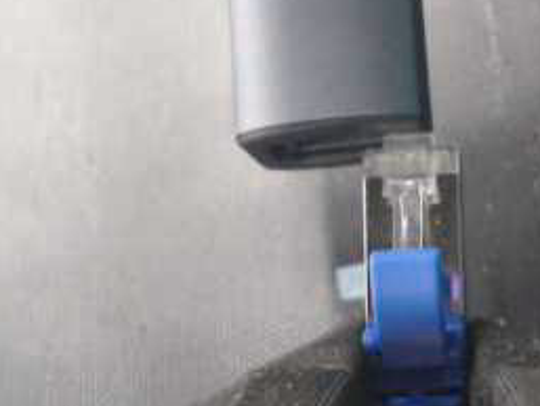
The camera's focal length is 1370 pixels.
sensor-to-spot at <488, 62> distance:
0.24 metres.
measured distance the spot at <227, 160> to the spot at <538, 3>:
0.06 metres.
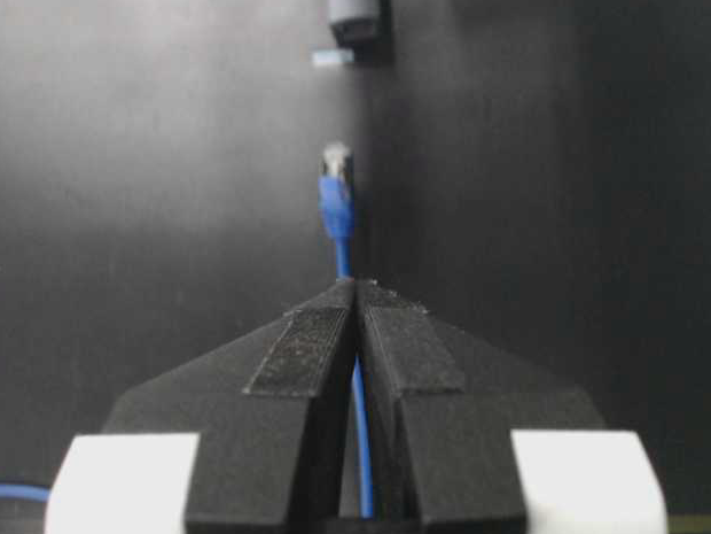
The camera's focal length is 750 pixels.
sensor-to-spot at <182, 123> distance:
0.32 metres.
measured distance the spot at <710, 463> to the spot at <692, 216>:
0.09 metres.
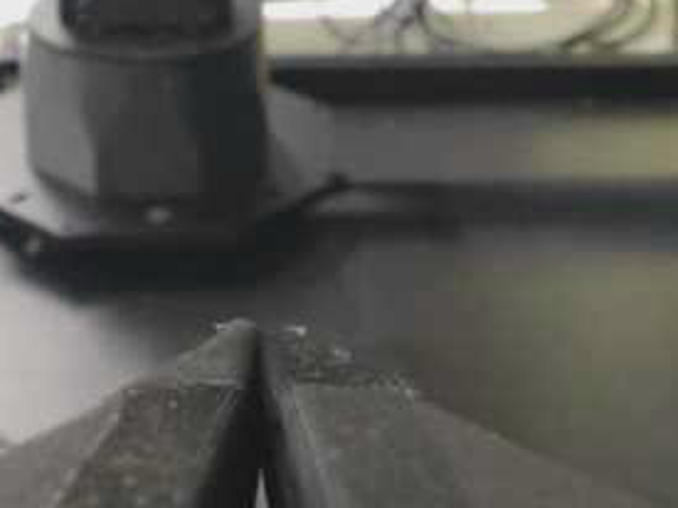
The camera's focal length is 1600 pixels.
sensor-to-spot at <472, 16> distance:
1.01 metres.
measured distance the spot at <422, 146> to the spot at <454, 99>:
0.06 metres.
